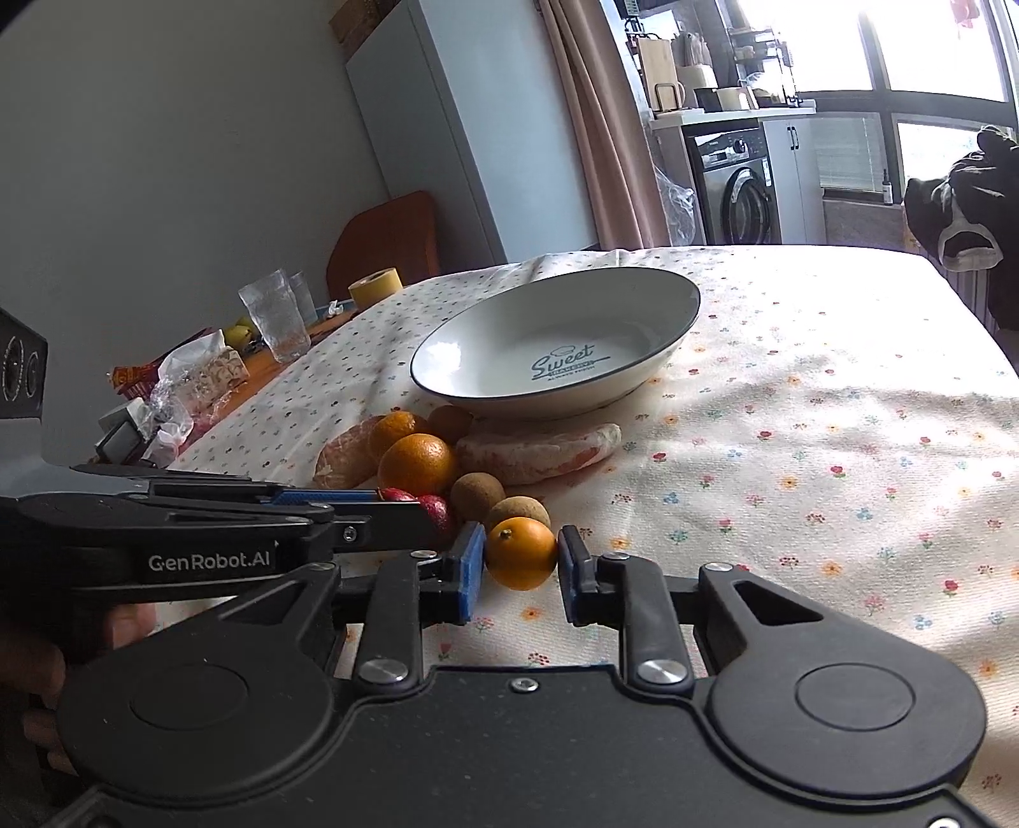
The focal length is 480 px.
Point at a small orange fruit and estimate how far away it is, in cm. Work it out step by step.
Location: (521, 550)
Opposite edges: (514, 589), (527, 517)
Size in the image = √((527 − 514)² + (589 − 517)²) = 73 px
Physical size ≈ 2.0 cm
Distance = focal length × physical size / size in the image = 480 × 2.0 / 73 = 13.2 cm
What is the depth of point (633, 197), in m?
1.243
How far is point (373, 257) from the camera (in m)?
1.273
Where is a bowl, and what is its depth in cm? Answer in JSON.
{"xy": [560, 346], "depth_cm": 35.8}
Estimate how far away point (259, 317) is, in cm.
58.3
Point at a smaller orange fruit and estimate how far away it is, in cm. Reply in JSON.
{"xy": [394, 427], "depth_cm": 26.3}
